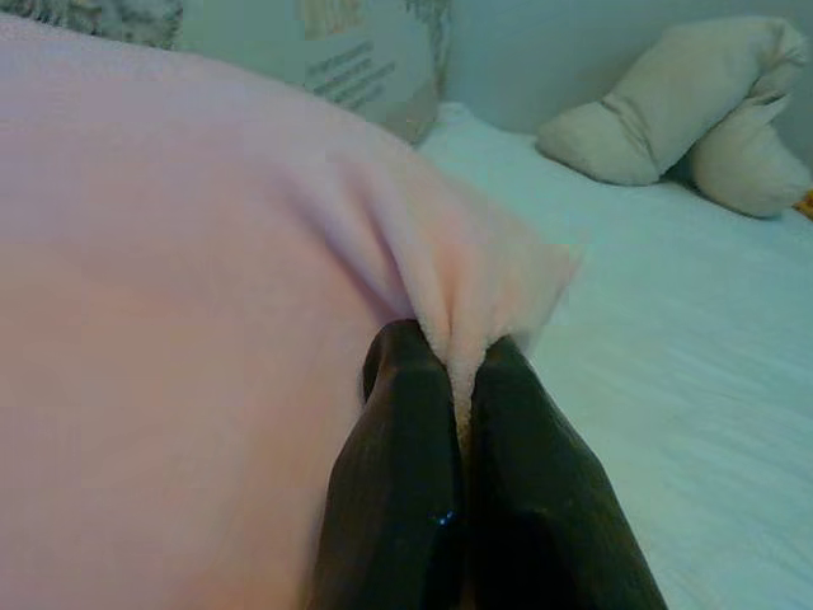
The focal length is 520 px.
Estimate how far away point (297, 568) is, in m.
0.069
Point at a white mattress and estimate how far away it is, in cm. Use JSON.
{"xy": [661, 381], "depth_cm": 47.0}
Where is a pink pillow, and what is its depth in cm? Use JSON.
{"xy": [178, 319], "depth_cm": 10.1}
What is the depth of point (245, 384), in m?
0.094
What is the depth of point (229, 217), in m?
0.112
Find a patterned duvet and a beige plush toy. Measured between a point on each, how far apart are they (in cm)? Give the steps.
Patterned duvet: at (369, 57), depth ≈ 68.4 cm
Beige plush toy: at (673, 116), depth ≈ 82.4 cm
Offset across the image ≈ 48.0 cm
Depth offset = 82.4 − 68.4 = 14.0 cm
Distance = √(offset across the image² + depth offset²) = √(48.0² + 14.0²) = 50.0 cm
